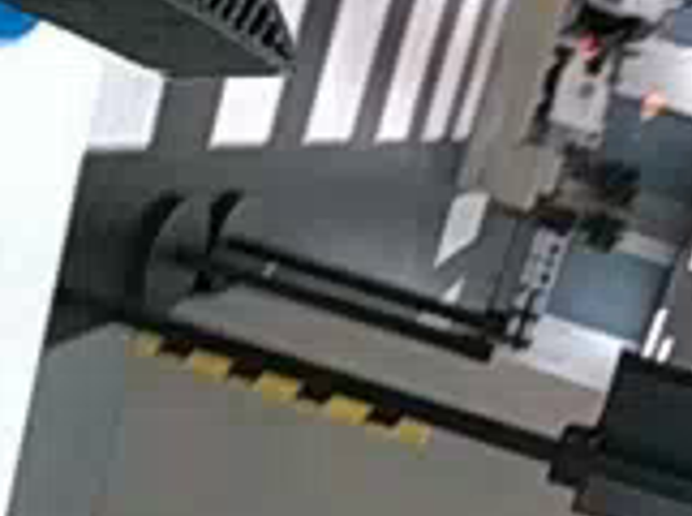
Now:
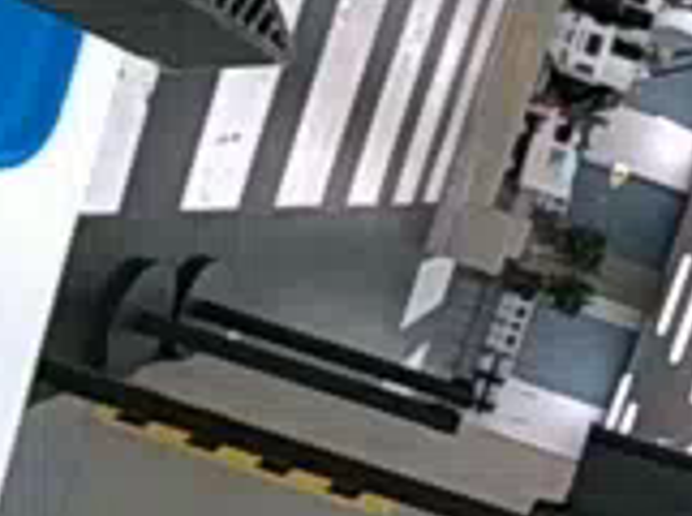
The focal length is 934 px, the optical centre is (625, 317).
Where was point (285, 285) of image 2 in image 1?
[319, 221]
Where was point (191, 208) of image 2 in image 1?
[220, 143]
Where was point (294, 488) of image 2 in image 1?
[333, 415]
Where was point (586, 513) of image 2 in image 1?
[619, 438]
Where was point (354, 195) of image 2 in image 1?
[383, 130]
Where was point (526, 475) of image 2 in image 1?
[559, 401]
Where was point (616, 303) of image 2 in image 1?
[650, 238]
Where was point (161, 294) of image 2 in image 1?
[196, 227]
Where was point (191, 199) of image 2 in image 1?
[220, 134]
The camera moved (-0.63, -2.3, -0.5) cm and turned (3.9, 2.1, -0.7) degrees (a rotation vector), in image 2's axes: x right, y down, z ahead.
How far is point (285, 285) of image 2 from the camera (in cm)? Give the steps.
Match in image 1: (319, 221)
Lens distortion: small
With the camera's turn undone = (319, 221) rotated by (-3.9, -2.1, 0.7) degrees = (283, 280)
Parallax in y = 280 - 285 = -5 px, too small to triangulate
Depth by eye ≈ 348.7 cm
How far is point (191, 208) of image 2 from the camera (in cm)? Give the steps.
Match in image 1: (220, 143)
Lens distortion: small
With the camera's turn undone = (220, 143) rotated by (-3.9, -2.1, 0.7) degrees = (185, 201)
Parallax in y = 201 - 208 = -7 px, too small to triangulate
Depth by eye ≈ 244.8 cm
